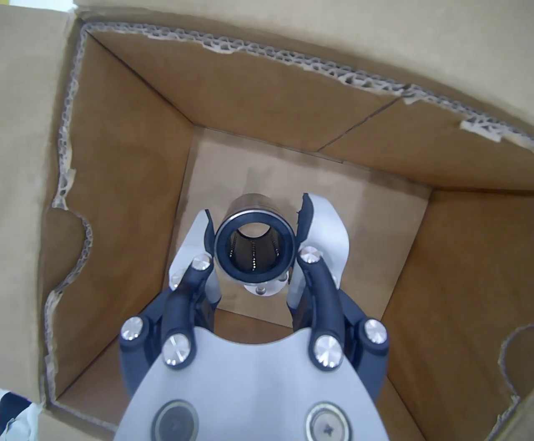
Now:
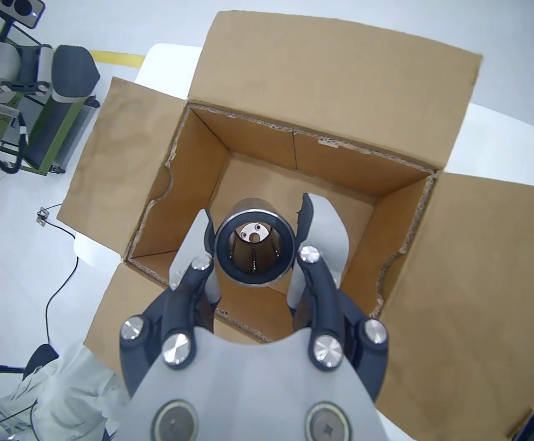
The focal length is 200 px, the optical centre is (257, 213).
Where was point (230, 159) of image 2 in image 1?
[200, 141]
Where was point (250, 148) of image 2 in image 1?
[238, 121]
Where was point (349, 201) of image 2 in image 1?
[394, 196]
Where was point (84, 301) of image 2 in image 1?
hidden
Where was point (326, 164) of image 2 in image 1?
[395, 152]
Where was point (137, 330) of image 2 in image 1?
on the gripper
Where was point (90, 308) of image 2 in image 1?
hidden
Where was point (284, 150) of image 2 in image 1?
[320, 127]
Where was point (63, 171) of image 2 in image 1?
out of view
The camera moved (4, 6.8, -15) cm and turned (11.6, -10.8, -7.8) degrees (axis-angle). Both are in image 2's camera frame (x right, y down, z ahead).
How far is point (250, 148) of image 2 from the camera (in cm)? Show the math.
In image 1: (238, 121)
Lens distortion: small
Corrected for the turn = (238, 121) rotated by (-11.6, 10.8, 7.8) degrees = (285, 167)
Parallax in x = 285 - 250 = 35 px
Pixels from centre = 285 - 257 = 28 px
Depth = (focal length * move right - pixels from centre * move ahead) / parallax = (200 * 4 - 28 * (-15)) / 35 = (800 - (-420)) / 35 = 1220 / 35 = 34.9 cm
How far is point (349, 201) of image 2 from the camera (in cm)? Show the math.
In image 1: (394, 196)
Lens distortion: too large to triangulate
Estimated depth ~ 33.9 cm
